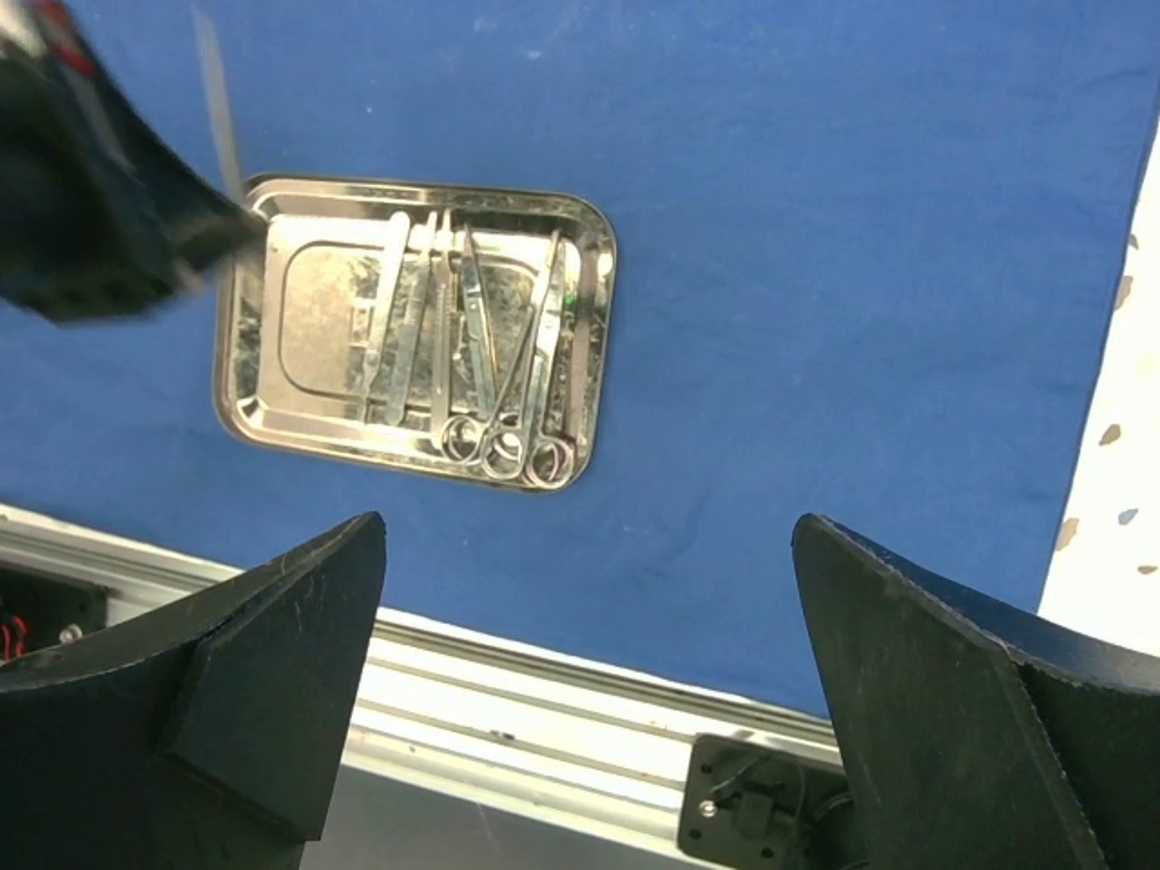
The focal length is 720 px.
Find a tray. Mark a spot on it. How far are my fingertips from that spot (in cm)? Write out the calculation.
Where the fingertips would meet: pixel (587, 532), depth ≈ 14.9 cm
Tray: pixel (473, 385), depth ≈ 41.3 cm
Forward = object depth - fingertip depth = 41.3 - 14.9 = 26.4 cm
Right of the fingertips ≈ -6.8 cm
Down from the fingertips ≈ -5.3 cm
Total distance = √(forward² + right² + down²) = √(26.4² + (-6.8)² + (-5.3)²) = 27.8 cm
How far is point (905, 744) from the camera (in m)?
0.097
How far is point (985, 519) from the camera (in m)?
0.357
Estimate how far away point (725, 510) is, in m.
0.387
